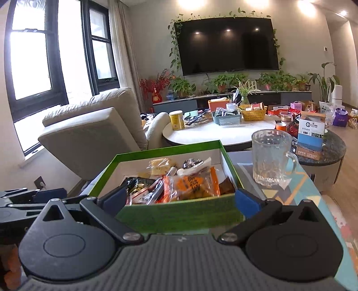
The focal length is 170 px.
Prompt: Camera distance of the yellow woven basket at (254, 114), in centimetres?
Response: Approximately 99 centimetres.

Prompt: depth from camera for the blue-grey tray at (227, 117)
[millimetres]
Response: Maybe 965 millimetres.

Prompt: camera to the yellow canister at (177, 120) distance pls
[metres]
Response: 1.07 metres.

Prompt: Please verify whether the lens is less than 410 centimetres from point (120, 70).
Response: yes

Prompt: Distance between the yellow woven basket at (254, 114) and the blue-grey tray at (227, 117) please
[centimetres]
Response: About 20 centimetres.

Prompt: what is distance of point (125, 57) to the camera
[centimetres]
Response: Its depth is about 213 centimetres.

